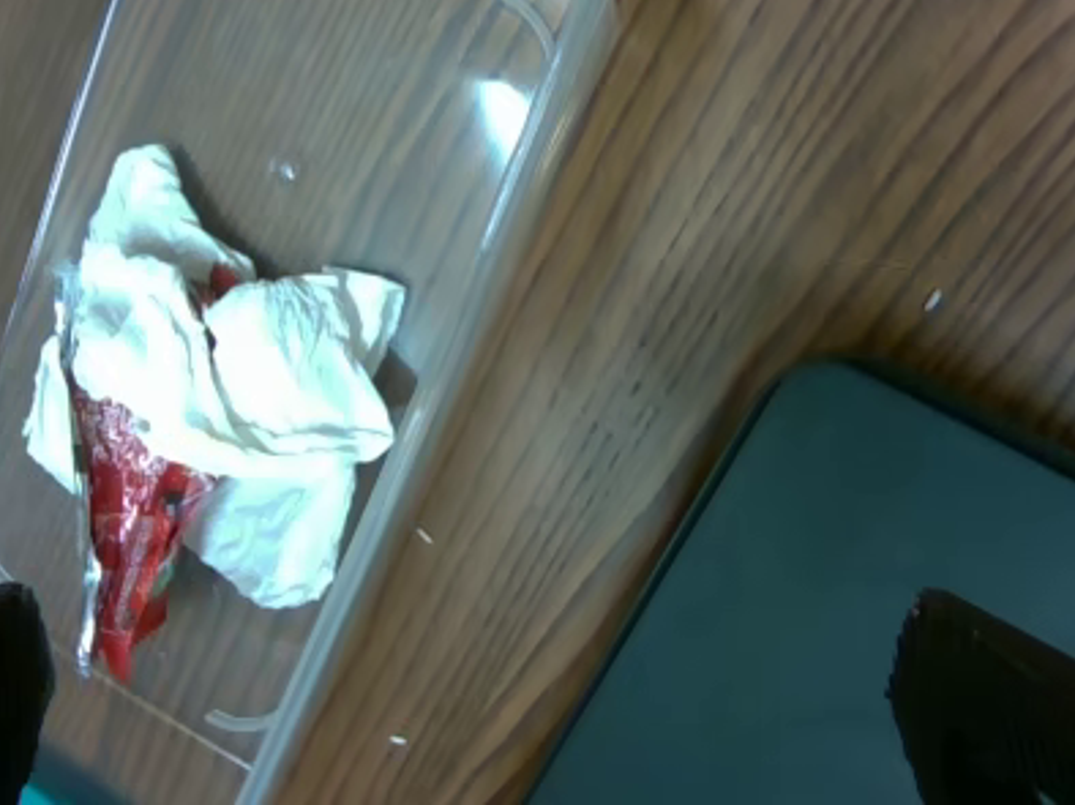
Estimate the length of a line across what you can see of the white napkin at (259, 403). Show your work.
Real size ≈ 9.9 cm
Edge pixels: (78, 298), (361, 463)
Size in pixels = √((361 - 78)² + (463 - 298)²) = 328 px
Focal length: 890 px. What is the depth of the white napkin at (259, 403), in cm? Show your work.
Depth = focal length · real size / size in pixels = 890 · 9.9 / 328 = 26.9 cm
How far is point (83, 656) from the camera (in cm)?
27.9
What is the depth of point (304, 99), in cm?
28.2
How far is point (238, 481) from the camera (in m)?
0.292
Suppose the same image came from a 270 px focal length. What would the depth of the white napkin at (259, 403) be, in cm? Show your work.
Depth = focal length · real size / size in pixels = 270 · 9.9 / 328 = 8.1 cm
